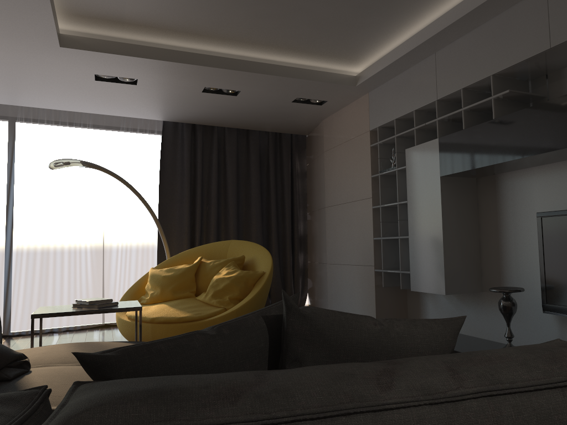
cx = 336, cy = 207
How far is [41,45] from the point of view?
3.72m

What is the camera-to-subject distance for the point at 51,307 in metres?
3.17

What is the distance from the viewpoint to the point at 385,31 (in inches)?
160

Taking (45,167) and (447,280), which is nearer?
(447,280)

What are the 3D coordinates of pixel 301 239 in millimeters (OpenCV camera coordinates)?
(-513, 457, 7017)

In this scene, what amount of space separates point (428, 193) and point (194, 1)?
2.34m

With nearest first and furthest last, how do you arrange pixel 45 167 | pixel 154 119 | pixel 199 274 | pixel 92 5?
1. pixel 92 5
2. pixel 199 274
3. pixel 45 167
4. pixel 154 119

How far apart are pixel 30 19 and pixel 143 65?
965mm

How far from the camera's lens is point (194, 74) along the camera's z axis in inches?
174

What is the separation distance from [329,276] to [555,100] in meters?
3.59

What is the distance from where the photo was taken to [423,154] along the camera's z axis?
13.8 ft

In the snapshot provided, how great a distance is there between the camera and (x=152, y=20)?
377cm

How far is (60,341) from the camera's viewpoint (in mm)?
5080

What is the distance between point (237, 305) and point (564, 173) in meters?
2.70

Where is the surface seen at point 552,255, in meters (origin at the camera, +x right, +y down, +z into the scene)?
(1.45, 0.32, 3.28)

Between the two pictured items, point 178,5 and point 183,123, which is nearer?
point 178,5

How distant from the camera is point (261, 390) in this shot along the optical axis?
30.5 inches

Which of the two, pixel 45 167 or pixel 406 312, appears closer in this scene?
pixel 406 312

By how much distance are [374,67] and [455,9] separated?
116cm

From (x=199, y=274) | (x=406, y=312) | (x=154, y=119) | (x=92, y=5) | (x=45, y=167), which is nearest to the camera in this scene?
(x=92, y=5)

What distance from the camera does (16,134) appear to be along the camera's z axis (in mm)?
5559

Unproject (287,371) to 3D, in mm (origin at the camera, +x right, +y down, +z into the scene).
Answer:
(-89, 289, 862)

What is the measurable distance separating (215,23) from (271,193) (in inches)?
124
